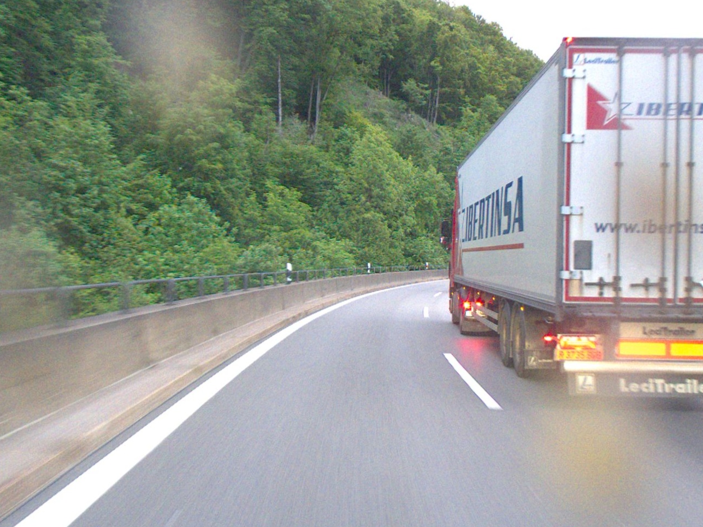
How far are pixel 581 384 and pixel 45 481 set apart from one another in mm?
5357

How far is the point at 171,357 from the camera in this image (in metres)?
13.0

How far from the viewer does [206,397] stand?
10.0 metres

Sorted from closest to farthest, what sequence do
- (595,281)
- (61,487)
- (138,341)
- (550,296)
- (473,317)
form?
(61,487)
(595,281)
(550,296)
(138,341)
(473,317)

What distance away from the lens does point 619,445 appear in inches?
306

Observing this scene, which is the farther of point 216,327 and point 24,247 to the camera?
point 24,247

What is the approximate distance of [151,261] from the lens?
68.6m

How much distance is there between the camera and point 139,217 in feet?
251

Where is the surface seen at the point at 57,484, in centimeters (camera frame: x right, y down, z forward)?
(-202, 145, 610)

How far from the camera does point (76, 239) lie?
72305 millimetres

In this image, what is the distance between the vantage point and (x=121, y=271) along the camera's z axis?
226 ft

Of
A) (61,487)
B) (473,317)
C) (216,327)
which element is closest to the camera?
(61,487)

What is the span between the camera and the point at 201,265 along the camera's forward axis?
71466 millimetres

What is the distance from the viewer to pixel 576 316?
898 centimetres

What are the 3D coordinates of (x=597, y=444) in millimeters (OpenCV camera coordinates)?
(2183, 1531, 7775)

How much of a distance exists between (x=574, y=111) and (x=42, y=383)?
18.7 feet

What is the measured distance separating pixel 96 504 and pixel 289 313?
772 inches

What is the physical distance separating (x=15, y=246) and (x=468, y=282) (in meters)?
51.5

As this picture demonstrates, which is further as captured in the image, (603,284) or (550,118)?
(550,118)

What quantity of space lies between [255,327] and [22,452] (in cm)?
1296

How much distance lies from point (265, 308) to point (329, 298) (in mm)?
13050

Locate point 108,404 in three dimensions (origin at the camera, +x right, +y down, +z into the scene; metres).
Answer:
(-2.38, 1.32, 8.72)

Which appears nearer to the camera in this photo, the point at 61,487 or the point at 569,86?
the point at 61,487
